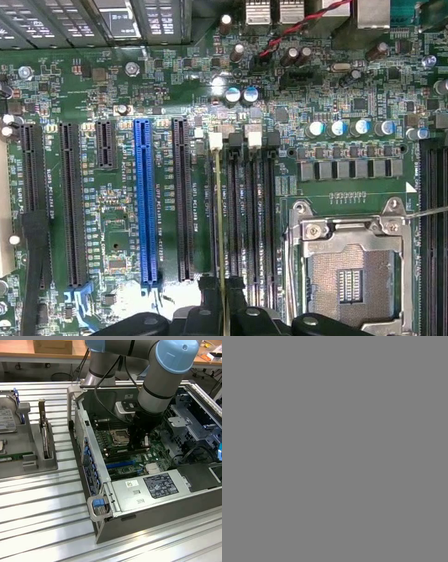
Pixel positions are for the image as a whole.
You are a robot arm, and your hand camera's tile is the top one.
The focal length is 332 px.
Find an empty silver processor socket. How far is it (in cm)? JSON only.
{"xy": [349, 271], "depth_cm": 19.2}
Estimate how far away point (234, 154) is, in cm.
17.9
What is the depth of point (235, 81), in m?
0.188
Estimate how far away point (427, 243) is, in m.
0.195
